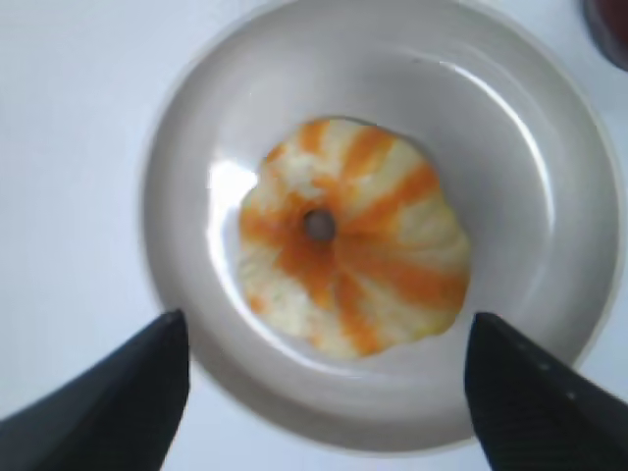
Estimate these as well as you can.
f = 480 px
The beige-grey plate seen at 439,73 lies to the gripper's right.
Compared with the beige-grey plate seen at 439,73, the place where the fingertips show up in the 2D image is lower.
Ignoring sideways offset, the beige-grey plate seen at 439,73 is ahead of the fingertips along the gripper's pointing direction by 13.1 cm.
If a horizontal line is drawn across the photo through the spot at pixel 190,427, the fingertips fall above it.
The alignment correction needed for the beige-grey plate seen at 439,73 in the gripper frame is 5.3 cm to the right and 5.9 cm up.
